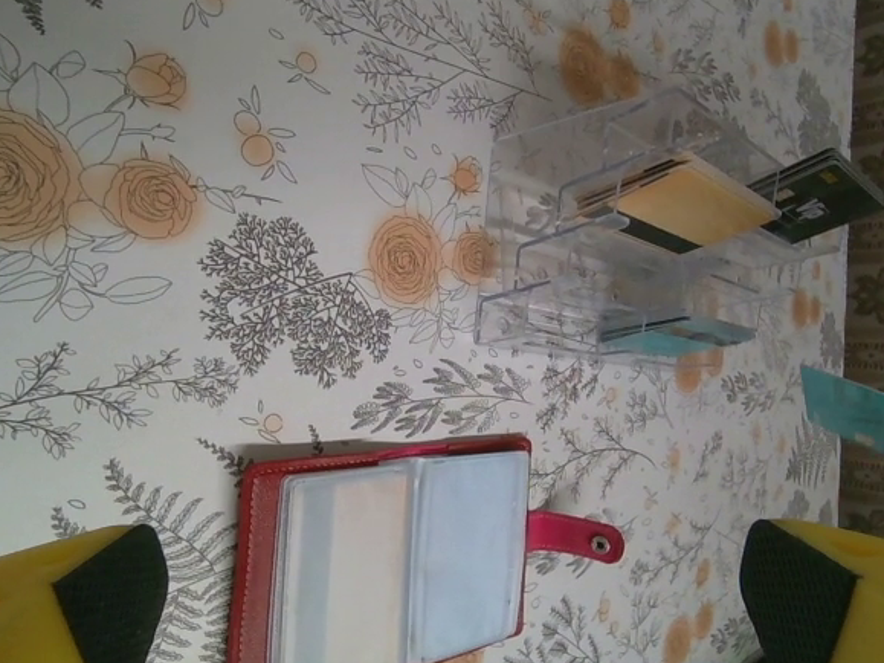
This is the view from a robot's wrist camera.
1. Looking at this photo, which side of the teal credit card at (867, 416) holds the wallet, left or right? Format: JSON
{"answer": "left"}
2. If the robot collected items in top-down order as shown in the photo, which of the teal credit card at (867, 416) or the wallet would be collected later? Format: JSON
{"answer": "the wallet"}
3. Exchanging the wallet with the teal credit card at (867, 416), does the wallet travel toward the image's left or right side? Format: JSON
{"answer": "right"}
